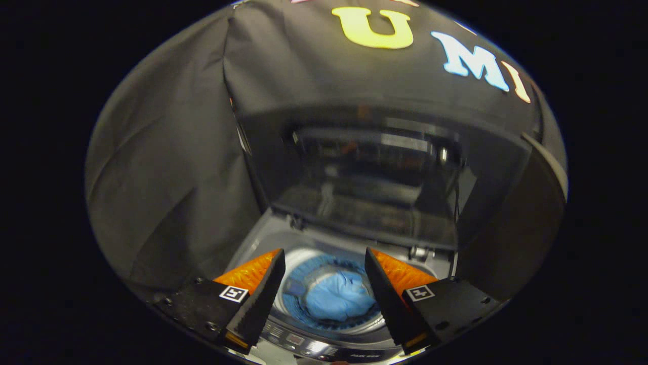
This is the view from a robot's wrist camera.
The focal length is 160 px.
the top-loading washing machine at (x=253, y=238) distance from viewpoint (cm) = 33.4
Euclidean the top-loading washing machine at (x=253, y=238)–pixel (x=215, y=154) (cm) = 37.9
estimated depth of pixel (x=255, y=92) (cm) = 47.1
pixel (x=215, y=154)/pixel (x=245, y=227) closer to camera = pixel (x=215, y=154)
pixel (x=247, y=147) depth from viewpoint (cm) = 59.1
pixel (x=253, y=175) camera depth (cm) = 62.5
pixel (x=255, y=209) range from camera (cm) = 65.0
distance camera to pixel (x=248, y=212) (cm) = 62.0
